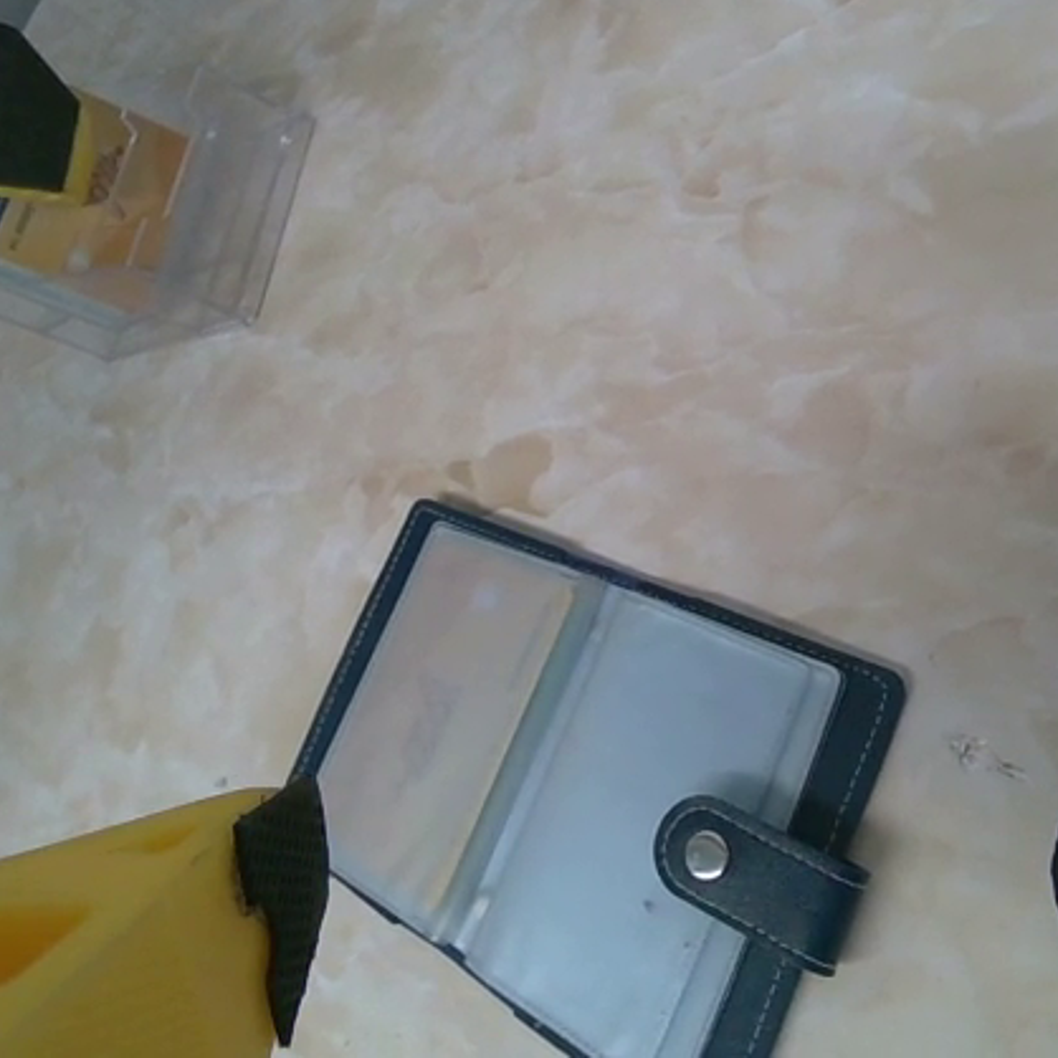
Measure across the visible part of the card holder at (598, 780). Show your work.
Physical size ≈ 10.2 cm
Edges: (512, 1009), (670, 589)
Size in the image = √((670 − 512)² + (1009 − 589)²) = 449 px
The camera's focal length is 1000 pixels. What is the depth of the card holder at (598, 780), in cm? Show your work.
Distance = focal length × physical size / size in the image = 1000 × 10.2 / 449 = 22.7 cm
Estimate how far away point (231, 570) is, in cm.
34.3
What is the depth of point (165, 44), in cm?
54.7
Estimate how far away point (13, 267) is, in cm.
37.2
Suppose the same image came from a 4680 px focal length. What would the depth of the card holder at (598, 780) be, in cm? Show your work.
Distance = focal length × physical size / size in the image = 4680 × 10.2 / 449 = 106.3 cm
